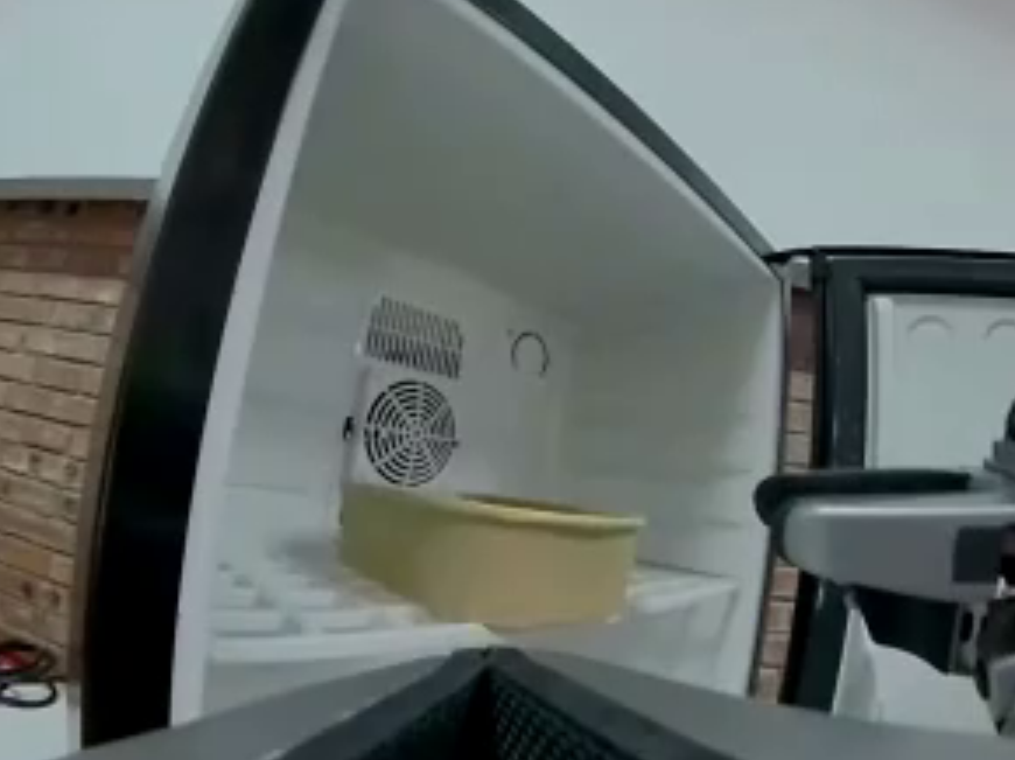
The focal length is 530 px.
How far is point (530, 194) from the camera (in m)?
0.302
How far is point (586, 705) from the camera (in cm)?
8.5
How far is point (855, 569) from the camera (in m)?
0.146
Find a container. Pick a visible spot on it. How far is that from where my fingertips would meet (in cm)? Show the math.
Where the fingertips would meet: at (507, 616), depth: about 11.0 cm
Container: at (495, 562), depth: about 19.6 cm
Forward = object depth - fingertip depth = 19.6 - 11.0 = 8.6 cm
Right of the fingertips: about 0.1 cm
Down from the fingertips: about 1.9 cm
Total distance = sqrt(forward^2 + right^2 + down^2) = sqrt(8.6^2 + 0.1^2 + 1.9^2) = 8.8 cm
